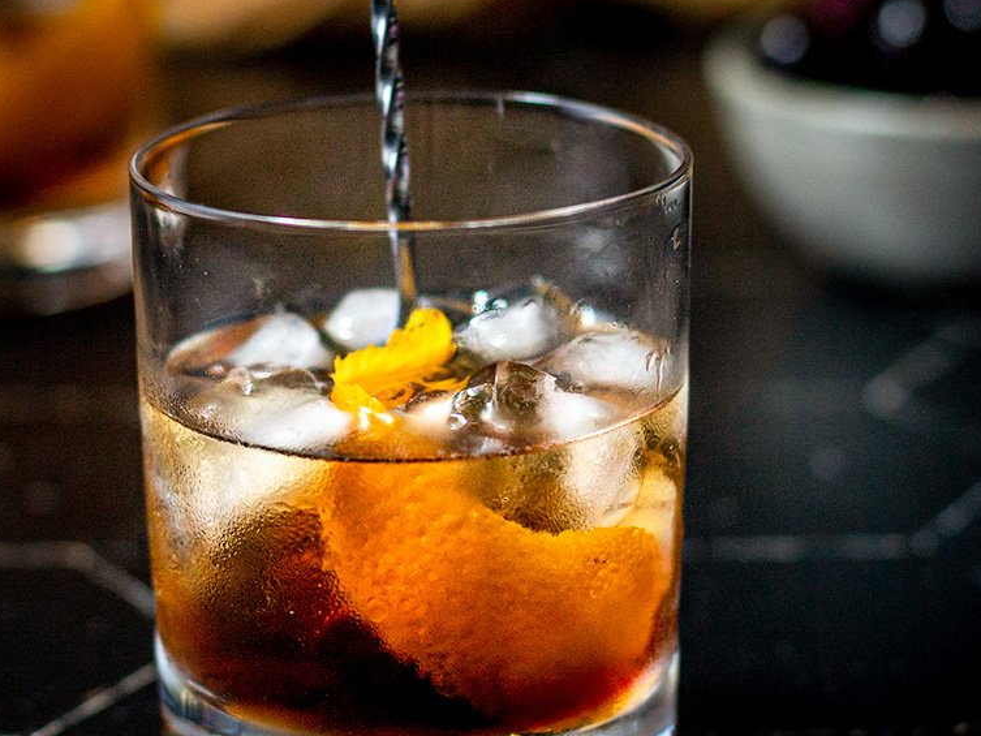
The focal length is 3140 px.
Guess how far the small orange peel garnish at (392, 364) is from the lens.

The camera is 17.4 inches from the small orange peel garnish at (392, 364).

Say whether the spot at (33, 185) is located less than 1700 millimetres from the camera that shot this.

yes

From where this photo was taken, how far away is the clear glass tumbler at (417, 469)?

Around 16.8 inches.

